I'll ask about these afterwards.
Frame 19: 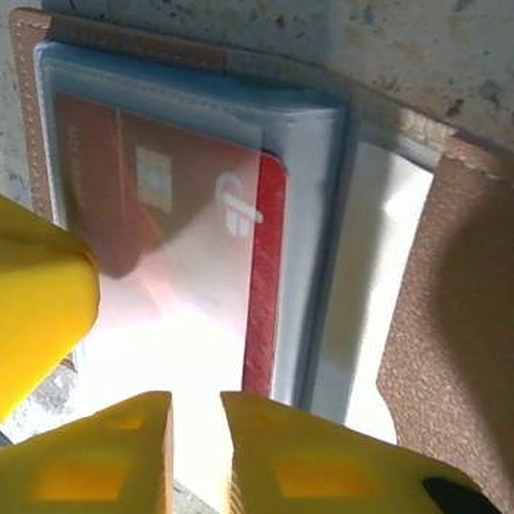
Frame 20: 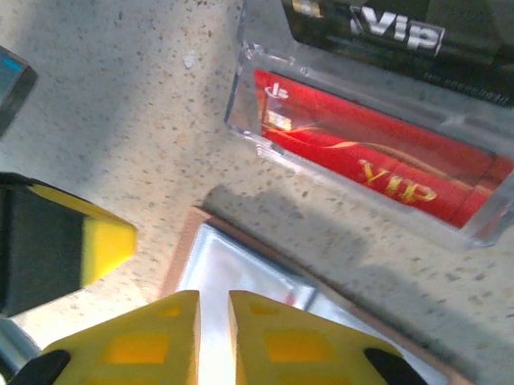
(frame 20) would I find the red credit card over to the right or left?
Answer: right
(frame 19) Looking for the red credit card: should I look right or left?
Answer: left
